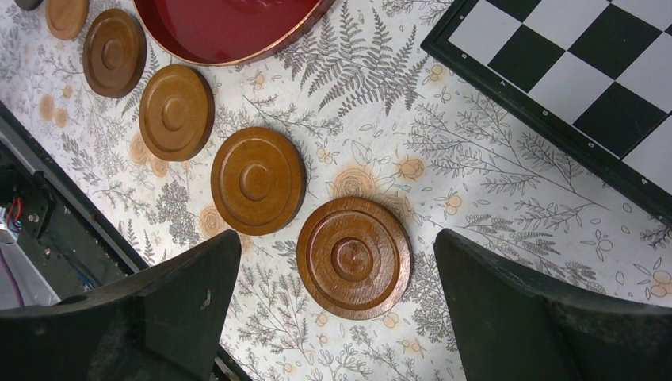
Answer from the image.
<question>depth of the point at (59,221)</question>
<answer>Around 49.9 centimetres</answer>
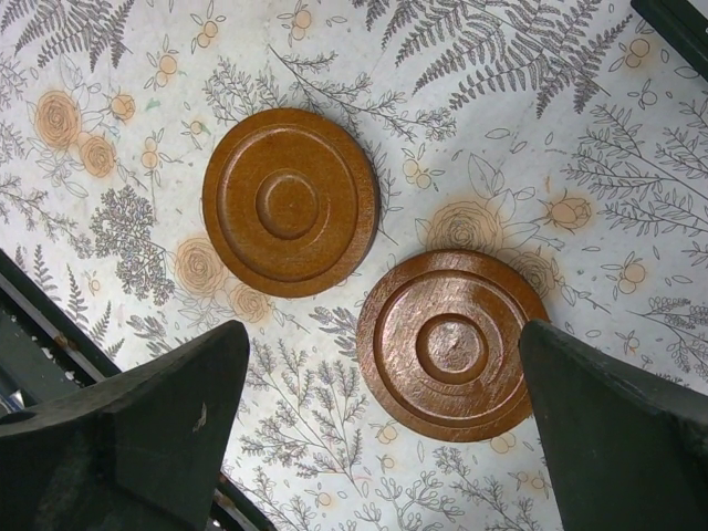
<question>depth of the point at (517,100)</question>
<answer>Around 24.2 centimetres</answer>
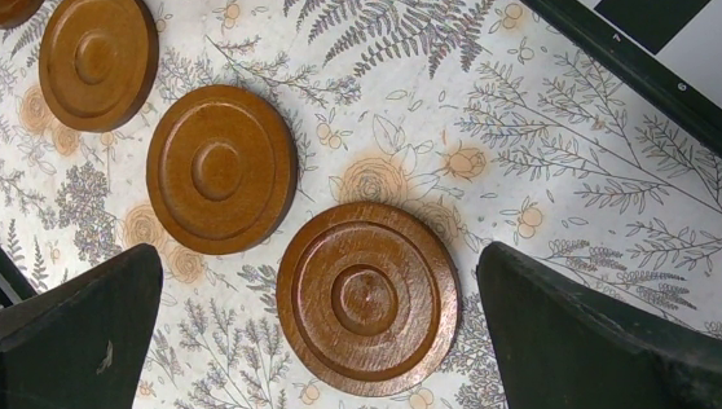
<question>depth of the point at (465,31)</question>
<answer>Around 30.8 centimetres</answer>
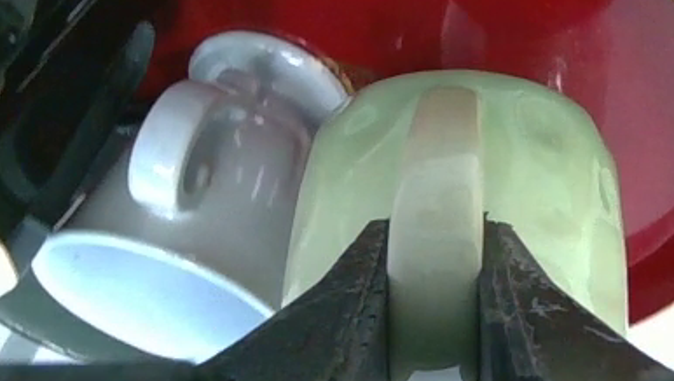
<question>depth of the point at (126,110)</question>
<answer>Around 25.0 centimetres</answer>
